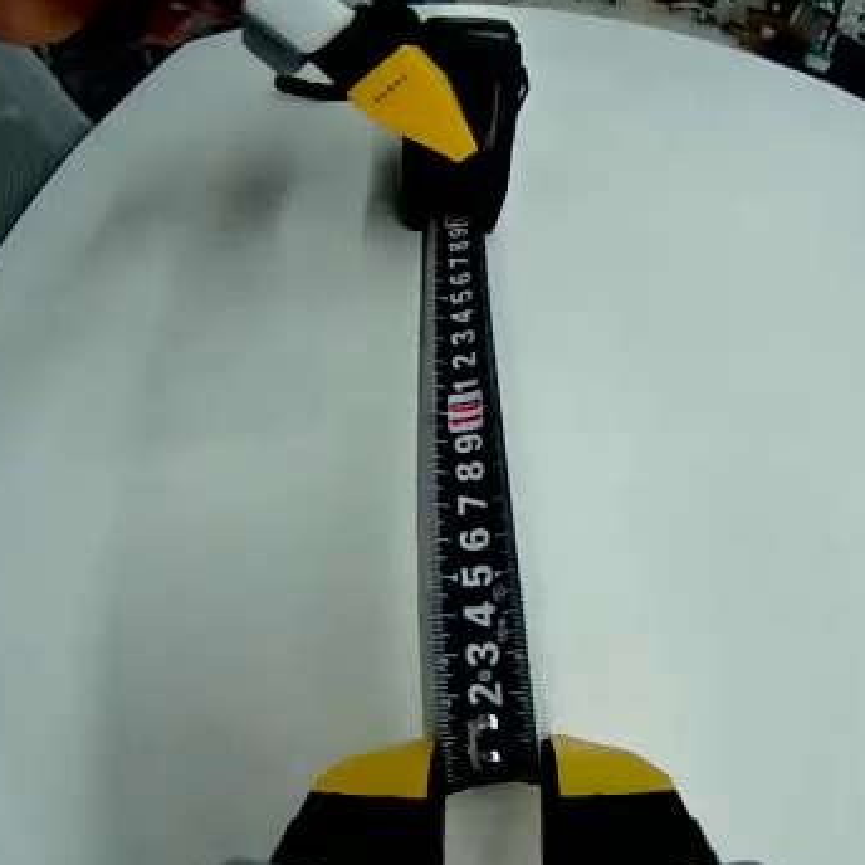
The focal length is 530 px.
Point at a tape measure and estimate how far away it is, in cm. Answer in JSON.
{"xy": [484, 717], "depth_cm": 11.4}
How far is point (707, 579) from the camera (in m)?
0.15
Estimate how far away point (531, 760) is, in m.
0.11
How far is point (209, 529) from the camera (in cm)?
14.6
